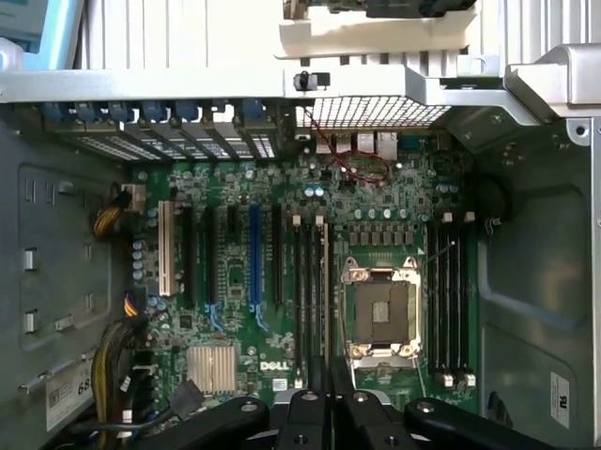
Comparing the spot at [329, 269] with the spot at [92, 304], the object at greater depth is the spot at [329, 269].
Looking through the camera, the spot at [366, 115] is about 281 millimetres away.
Between the spot at [350, 352] and the spot at [558, 205], the one that lies farther from the camera is the spot at [350, 352].
The difference in camera distance, the spot at [343, 315] minus the spot at [516, 140], is 97 millimetres.
